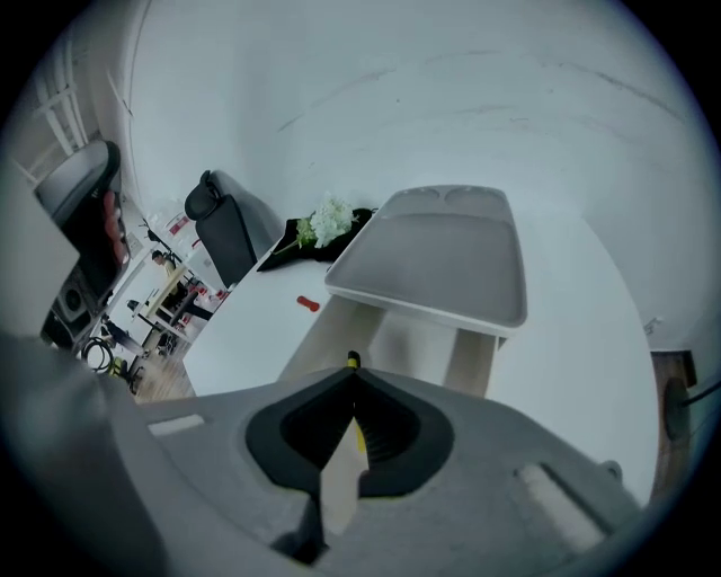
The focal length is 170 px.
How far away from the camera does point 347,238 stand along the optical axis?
0.344m

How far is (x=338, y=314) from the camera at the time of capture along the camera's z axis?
0.214 m

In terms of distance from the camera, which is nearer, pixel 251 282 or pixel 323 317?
pixel 323 317

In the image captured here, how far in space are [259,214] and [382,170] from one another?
0.562m

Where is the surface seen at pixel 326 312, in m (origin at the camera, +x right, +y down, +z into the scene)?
(-0.035, 0.031, 0.195)

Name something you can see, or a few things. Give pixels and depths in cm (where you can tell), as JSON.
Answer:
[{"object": "lid", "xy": [434, 265]}, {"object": "black chair", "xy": [225, 238], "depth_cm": 65.6}]

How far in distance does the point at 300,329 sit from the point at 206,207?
0.830 metres

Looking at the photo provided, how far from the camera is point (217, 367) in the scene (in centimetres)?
27.9

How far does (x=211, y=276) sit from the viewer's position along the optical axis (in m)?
1.119

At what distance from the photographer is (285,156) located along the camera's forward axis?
1.318 feet

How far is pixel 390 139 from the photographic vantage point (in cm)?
28.4

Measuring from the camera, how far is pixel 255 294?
39.4cm

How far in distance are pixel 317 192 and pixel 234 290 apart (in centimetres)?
38.4

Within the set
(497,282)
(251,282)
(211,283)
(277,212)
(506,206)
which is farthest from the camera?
(211,283)

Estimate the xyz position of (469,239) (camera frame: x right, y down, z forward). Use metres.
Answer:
(0.121, -0.050, 0.159)

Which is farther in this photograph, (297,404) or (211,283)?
(211,283)

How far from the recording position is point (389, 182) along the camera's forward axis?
0.356m

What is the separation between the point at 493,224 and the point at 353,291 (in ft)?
0.589
